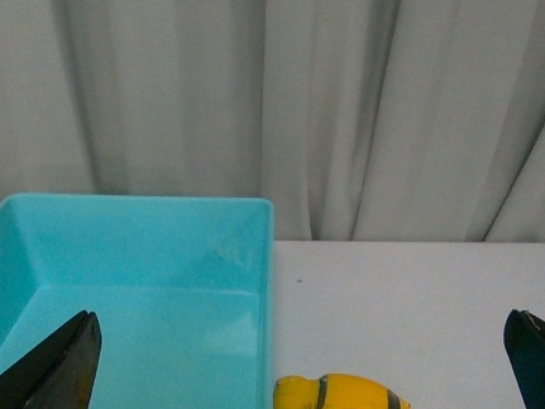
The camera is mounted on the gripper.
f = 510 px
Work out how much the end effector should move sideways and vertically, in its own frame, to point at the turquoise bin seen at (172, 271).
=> left 3.2 inches, down 8.8 inches
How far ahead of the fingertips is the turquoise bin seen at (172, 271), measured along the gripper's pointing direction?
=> 12.2 inches
